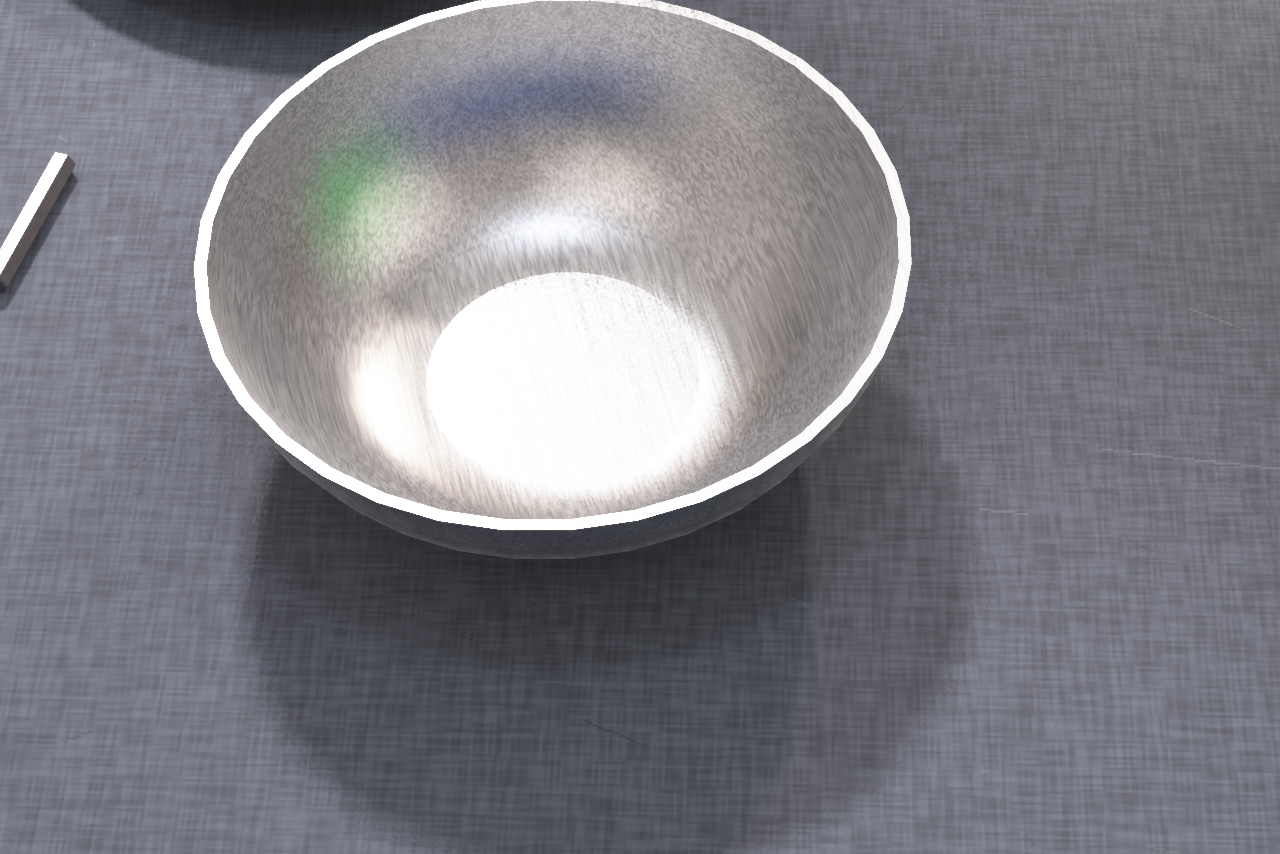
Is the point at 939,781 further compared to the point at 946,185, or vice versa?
the point at 946,185

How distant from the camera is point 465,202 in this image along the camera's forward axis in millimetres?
787

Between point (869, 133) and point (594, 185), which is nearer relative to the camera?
point (869, 133)

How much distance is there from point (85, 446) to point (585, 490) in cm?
12.8

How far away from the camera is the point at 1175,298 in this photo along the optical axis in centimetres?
77.6

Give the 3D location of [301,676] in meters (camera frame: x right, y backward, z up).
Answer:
(-0.080, -0.712, -0.059)

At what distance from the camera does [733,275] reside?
773 mm

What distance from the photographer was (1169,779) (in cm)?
68.7

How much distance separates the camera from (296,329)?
0.751 metres

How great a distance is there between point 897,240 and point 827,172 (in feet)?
0.146

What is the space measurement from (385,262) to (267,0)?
119 mm

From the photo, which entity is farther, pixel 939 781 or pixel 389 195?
pixel 389 195

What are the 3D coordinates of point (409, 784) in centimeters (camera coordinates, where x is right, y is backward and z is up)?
(-5.3, -69.3, -8.2)

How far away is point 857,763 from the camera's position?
0.693m

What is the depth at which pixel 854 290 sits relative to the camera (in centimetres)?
74.1

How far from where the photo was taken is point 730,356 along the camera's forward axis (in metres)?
0.762

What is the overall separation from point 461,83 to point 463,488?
0.370 feet
